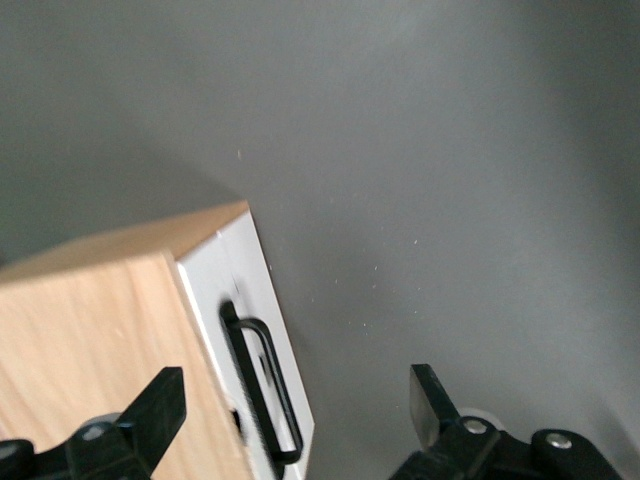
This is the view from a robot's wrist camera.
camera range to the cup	Can't see any cup
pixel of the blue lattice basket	Not found
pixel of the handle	(263, 389)
